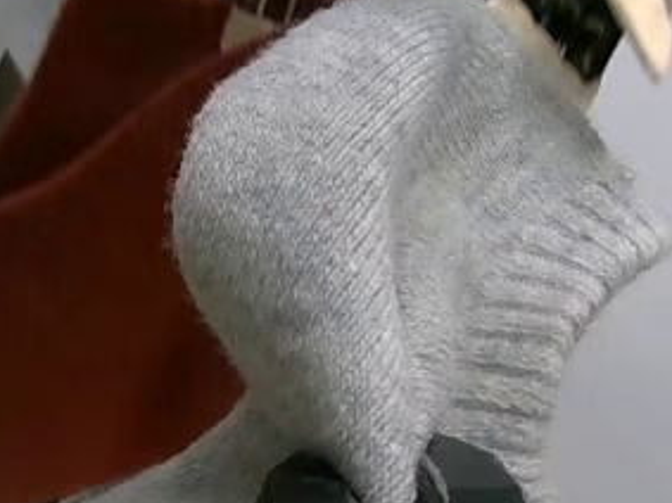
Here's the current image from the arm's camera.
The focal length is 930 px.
Of the light grey knit ankle sock at pixel (414, 228) and pixel (279, 219), the more distant from the viewpoint is the light grey knit ankle sock at pixel (414, 228).
Of pixel (601, 186) and pixel (388, 250), the more distant from the viewpoint is pixel (601, 186).
Of pixel (490, 288) and pixel (487, 487), the more distant from the viewpoint is pixel (490, 288).
In camera coordinates, pixel (309, 376) has a depth of 8.5 cm.
distance from the light grey knit ankle sock at pixel (414, 228) to pixel (279, 219) is roughly 2.9 cm
Taking depth into account, pixel (601, 186) and pixel (502, 449) are 4.4 cm apart.
From the lens, pixel (502, 449) is about 10.4 cm away.
In the real scene, pixel (490, 288) and pixel (388, 250) are separated by 2.4 cm, point to point.
